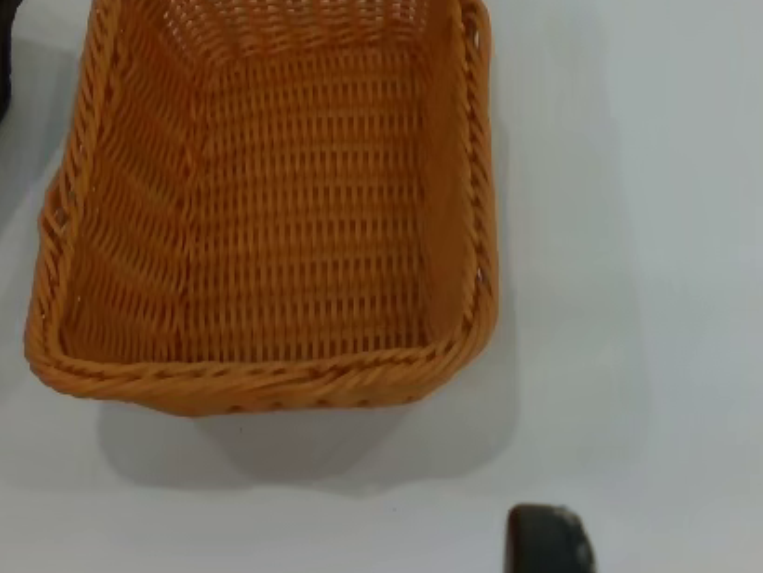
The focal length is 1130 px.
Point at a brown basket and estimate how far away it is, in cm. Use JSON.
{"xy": [270, 146], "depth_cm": 60.0}
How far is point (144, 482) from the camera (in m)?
0.51
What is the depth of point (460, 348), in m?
0.44
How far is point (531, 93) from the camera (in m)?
0.60
